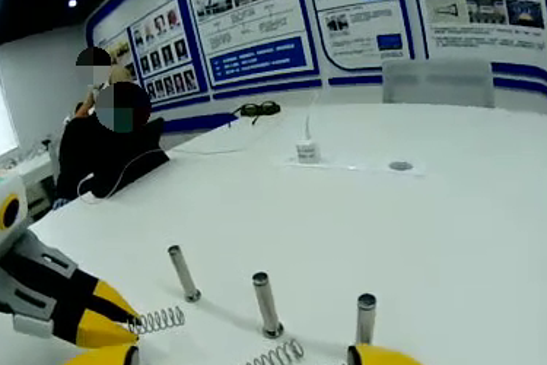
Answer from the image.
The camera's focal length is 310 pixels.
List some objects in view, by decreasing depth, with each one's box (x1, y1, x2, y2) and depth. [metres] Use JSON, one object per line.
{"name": "blue white poster", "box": [99, 31, 137, 80], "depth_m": 3.530}
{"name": "grey mesh chair", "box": [382, 58, 494, 108], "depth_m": 0.857}
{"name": "metal pin", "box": [168, 245, 201, 302], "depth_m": 0.282}
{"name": "metal pin", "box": [252, 272, 284, 339], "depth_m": 0.222}
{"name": "metal pin", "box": [356, 293, 376, 345], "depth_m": 0.163}

